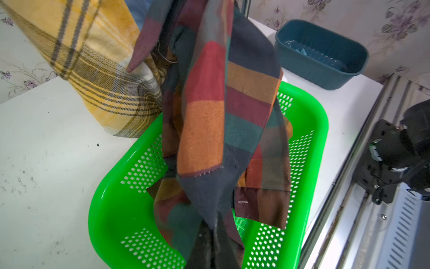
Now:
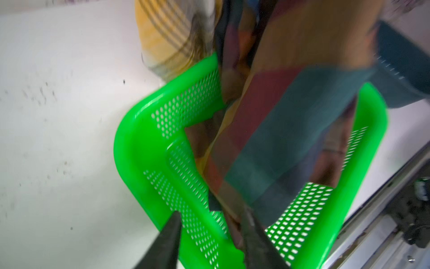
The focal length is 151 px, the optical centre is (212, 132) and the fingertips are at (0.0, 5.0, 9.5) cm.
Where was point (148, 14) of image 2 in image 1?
[96, 105]
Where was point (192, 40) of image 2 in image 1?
[143, 104]
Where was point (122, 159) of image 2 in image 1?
[97, 237]
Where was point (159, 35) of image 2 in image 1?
[112, 113]
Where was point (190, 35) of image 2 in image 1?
[140, 102]
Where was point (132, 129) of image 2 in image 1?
[103, 204]
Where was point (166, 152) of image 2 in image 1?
[146, 205]
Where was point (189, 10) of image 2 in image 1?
[131, 88]
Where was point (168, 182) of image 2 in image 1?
[153, 234]
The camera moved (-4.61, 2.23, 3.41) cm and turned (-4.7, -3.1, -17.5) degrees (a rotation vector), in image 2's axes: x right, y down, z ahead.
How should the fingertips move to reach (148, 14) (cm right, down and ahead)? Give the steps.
Match in image 1: (96, 105)
Lens distortion: small, but non-square pixels can throw off triangulation
Estimated depth: about 14.2 cm
Right of the camera: about -6.1 cm
Down from the camera: about -10.4 cm
Offset = (right, down, depth) - fingertips = (-6.1, -10.4, 14.2) - (0.0, 5.0, 9.5) = (-6.1, -15.4, 4.7) cm
Between the fingers? no
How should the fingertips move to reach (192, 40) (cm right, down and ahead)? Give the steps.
Match in image 1: (143, 104)
Lens distortion: small, but non-square pixels can throw off triangulation
Estimated depth: about 17.8 cm
Right of the camera: about -2.4 cm
Down from the camera: about -10.1 cm
Offset = (right, down, depth) - fingertips = (-2.4, -10.1, 17.8) - (0.0, 5.0, 9.5) = (-2.4, -15.1, 8.3) cm
Between the fingers? no
